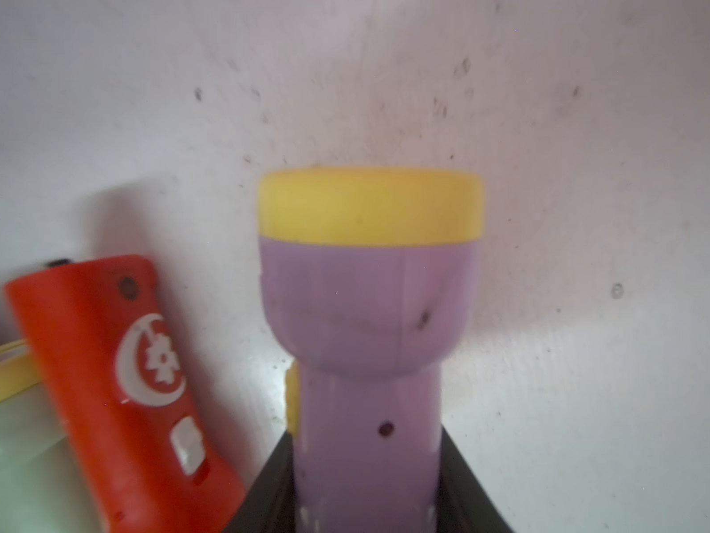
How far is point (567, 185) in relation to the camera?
10.9cm

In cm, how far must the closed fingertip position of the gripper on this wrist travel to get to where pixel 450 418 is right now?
5.3

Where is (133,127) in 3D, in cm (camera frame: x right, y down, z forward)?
(-8.2, -4.8, 11.3)

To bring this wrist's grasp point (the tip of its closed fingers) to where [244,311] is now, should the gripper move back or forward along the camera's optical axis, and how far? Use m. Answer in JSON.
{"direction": "forward", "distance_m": 0.030}

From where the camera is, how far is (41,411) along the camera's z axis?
10.6 centimetres

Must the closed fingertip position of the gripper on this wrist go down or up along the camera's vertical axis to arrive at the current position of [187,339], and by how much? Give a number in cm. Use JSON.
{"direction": "up", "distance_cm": 2.2}

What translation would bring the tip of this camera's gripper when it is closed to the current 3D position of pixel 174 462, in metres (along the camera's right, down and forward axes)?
(-0.068, 0.015, 0.014)

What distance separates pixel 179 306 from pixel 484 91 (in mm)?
142

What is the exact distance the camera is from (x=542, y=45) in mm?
102

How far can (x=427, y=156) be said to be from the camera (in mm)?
110

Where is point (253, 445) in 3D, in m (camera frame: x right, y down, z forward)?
(-0.046, 0.076, 0.138)

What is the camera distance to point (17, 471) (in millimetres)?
106

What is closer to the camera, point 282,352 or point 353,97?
point 353,97

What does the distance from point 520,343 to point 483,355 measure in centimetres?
1.6

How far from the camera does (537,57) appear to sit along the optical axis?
102mm

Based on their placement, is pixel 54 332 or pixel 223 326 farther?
pixel 223 326

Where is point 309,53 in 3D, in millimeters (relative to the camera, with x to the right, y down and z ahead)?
(-16, -70, 106)

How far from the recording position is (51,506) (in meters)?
0.113

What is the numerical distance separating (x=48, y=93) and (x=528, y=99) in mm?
175

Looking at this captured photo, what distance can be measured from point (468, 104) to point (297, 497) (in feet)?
0.412

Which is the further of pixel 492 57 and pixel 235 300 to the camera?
pixel 235 300

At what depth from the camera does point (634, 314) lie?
11.7cm

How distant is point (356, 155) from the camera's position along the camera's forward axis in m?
0.111

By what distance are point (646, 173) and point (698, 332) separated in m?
0.066

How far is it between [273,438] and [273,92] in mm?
134
